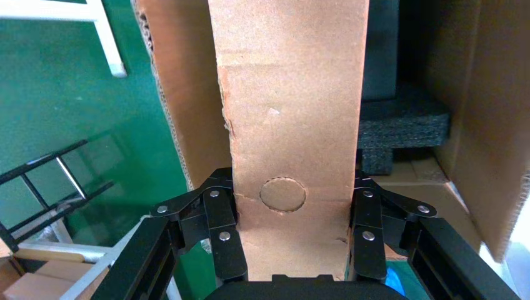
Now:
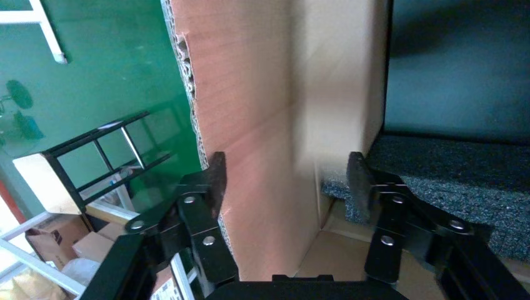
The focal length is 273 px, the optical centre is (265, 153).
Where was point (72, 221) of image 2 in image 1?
[2, 268]
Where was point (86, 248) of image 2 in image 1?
[21, 291]
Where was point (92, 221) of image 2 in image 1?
[24, 265]
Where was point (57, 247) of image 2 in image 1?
out of view
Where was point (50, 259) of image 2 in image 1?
out of view
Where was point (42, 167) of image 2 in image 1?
out of view
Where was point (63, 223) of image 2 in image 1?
out of view
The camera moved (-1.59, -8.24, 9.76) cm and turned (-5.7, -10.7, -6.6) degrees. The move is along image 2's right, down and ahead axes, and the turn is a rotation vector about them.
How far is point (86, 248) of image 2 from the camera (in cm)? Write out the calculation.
In image 1: (21, 291)
Lens distortion: small
With the camera's turn undone = (21, 291) rotated by (5.7, 10.7, 6.6) degrees = (97, 222)
Shift in y = 222 - 248 = -26 px
Pixels from centre = 222 - 153 = 69 px
Depth = (focal length * move down - pixels from centre * move ahead) / shift = (273 * (-8.24) - 69 * 9.76) / (-26) = (-2249.52 - 673.44) / (-26) = -2922.96 / (-26) = 112.4 cm
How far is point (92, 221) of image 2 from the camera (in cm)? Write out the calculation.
In image 1: (24, 265)
Lens distortion: small
With the camera's turn undone = (24, 265) rotated by (5.7, 10.7, 6.6) degrees = (100, 201)
Shift in y = 201 - 221 = -20 px
Pixels from centre = 201 - 153 = 48 px
Depth = (focal length * move down - pixels from centre * move ahead) / shift = (273 * (-8.24) - 48 * 9.76) / (-20) = (-2249.52 - 468.48) / (-20) = -2718 / (-20) = 135.9 cm
